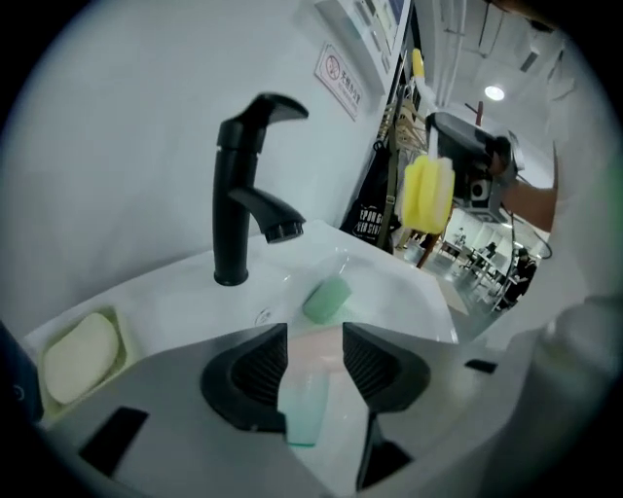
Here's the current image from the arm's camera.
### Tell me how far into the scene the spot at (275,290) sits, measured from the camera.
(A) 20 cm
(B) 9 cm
A

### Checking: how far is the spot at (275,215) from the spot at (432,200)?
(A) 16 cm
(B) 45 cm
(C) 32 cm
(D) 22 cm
A

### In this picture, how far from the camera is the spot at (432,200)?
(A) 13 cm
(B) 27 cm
A

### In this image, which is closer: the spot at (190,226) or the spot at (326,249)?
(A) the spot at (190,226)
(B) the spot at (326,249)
A

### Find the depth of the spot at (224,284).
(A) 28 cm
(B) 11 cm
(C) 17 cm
C

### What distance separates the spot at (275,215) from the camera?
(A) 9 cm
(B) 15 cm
A

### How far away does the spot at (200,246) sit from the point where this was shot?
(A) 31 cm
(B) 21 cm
B

